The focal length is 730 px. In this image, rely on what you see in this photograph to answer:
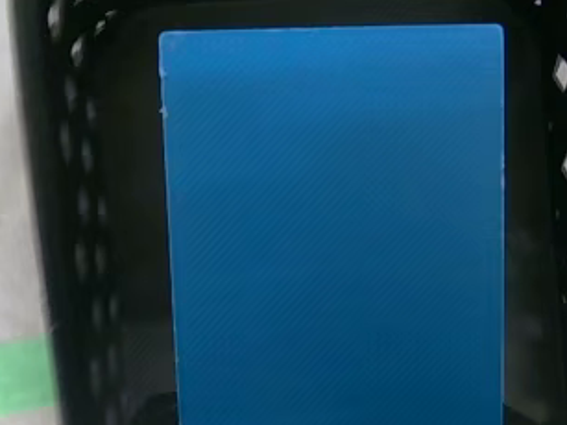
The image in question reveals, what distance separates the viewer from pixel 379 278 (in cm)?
8.6

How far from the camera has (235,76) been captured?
86mm

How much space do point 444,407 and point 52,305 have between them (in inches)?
3.11

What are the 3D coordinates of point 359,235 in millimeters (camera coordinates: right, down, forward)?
(9, 3, 86)

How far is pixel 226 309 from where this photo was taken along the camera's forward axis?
8.6 cm

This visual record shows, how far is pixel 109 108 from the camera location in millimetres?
194

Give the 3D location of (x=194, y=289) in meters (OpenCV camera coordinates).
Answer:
(-0.011, 0.009, 0.085)

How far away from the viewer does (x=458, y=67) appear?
0.088m

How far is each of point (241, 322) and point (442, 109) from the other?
3.4cm

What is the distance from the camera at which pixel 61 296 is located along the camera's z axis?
0.443ft

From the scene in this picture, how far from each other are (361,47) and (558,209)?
5.36 inches

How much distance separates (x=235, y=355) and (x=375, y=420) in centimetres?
1.9

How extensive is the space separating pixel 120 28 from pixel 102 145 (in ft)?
0.099

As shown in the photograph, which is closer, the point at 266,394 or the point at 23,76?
the point at 266,394

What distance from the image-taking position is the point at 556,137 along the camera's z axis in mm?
204

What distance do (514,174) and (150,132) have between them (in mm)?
101

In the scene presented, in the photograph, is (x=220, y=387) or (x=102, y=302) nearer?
(x=220, y=387)

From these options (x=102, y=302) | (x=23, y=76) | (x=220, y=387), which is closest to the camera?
(x=220, y=387)

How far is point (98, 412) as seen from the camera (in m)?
0.146

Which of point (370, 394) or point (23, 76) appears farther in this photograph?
point (23, 76)

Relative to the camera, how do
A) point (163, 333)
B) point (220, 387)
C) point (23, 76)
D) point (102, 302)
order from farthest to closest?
1. point (163, 333)
2. point (102, 302)
3. point (23, 76)
4. point (220, 387)

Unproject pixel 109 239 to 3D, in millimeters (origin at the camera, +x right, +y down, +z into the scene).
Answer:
(-45, 7, 188)

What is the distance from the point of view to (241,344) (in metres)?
0.086
